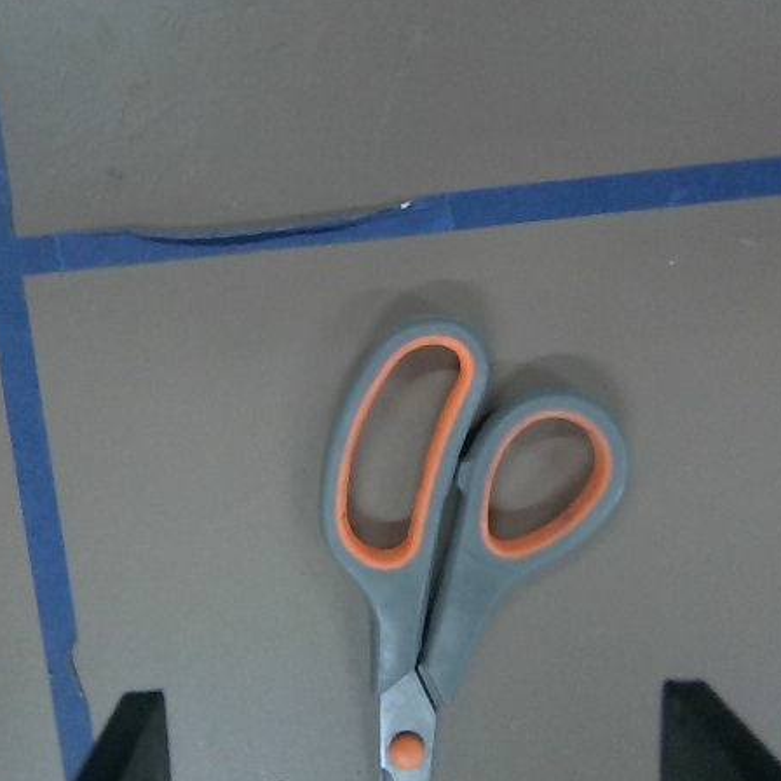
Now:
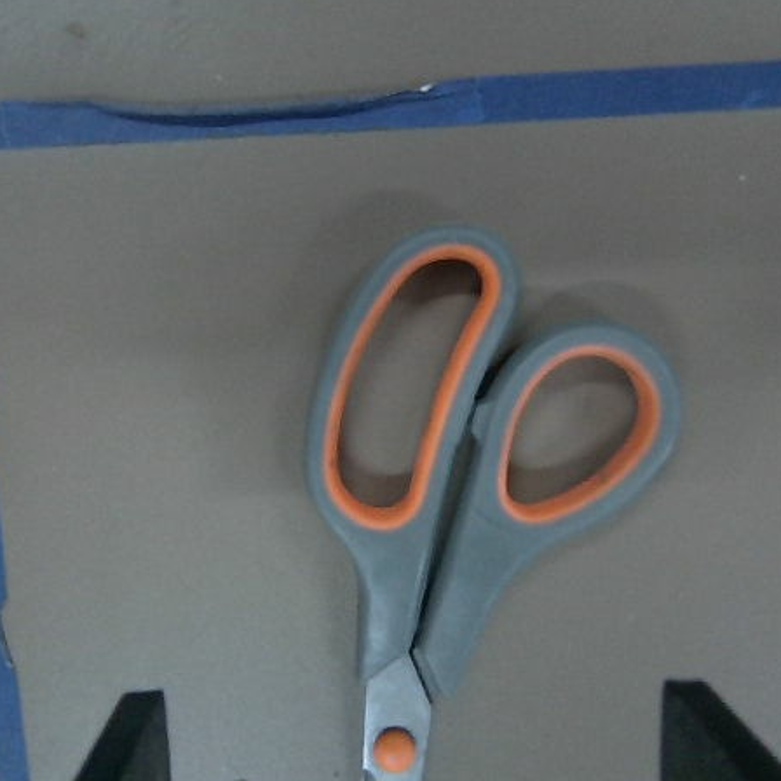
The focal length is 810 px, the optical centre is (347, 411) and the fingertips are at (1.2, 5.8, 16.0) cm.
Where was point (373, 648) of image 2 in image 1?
[384, 666]
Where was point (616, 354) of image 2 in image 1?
[572, 416]
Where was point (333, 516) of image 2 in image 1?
[346, 560]
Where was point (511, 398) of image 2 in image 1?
[488, 457]
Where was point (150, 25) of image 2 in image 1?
[176, 166]
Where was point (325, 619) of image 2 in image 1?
[343, 645]
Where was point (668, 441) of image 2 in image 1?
[619, 485]
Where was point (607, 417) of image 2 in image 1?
[569, 465]
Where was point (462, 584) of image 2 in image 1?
[456, 610]
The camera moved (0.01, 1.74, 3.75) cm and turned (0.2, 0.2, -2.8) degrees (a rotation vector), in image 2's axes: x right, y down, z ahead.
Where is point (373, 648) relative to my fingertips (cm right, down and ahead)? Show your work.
Match in image 1: (384, 666)
Lens distortion: small
Without the rotation = (384, 666) rotated by (-0.2, -0.2, 2.8) degrees = (369, 671)
Shift in y = 671 − 648 = 23 px
Pixels from centre = 671 − 411 = 260 px
Depth = (focal length × move down − pixels from centre × move ahead) / shift = (810 × 1.74 − 260 × 3.75) / 23 = (1409.4 − 975) / 23 = 434.4 / 23 = 18.9 cm
Right of the camera = (x − centre x) × depth / focal length = (373 − 347) × 18.9 / 810 = 0.6 cm
Down from the camera = (y − centre y) × depth / focal length = (648 − 411) × 18.9 / 810 = 5.5 cm
Offset = (right, down, depth) − fingertips = (0.6, 5.5, 18.9) − (1.2, 5.8, 16.0) = (-0.6, -0.3, 2.9) cm
Between the fingers? no
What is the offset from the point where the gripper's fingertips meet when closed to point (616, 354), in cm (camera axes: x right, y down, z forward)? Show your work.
Match in image 1: (572, 416)
Lens distortion: small
Without the rotation = (572, 416) rotated by (-0.2, -0.2, 2.8) degrees = (568, 430)
Shift in y = 430 − 354 = 76 px
Pixels from centre = 430 − 411 = 19 px
Depth = (focal length × move down − pixels from centre × move ahead) / shift = (810 × 1.74 − 19 × 3.75) / 76 = (1409.4 − 71.25) / 76 = 1338.15 / 76 = 17.6 cm
Right of the camera = (x − centre x) × depth / focal length = (616 − 347) × 17.6 / 810 = 5.8 cm
Down from the camera = (y − centre y) × depth / focal length = (354 − 411) × 17.6 / 810 = -1.2 cm
Offset = (right, down, depth) − fingertips = (5.8, -1.2, 17.6) − (1.2, 5.8, 16.0) = (4.6, -7.0, 1.6) cm
Between the fingers? no
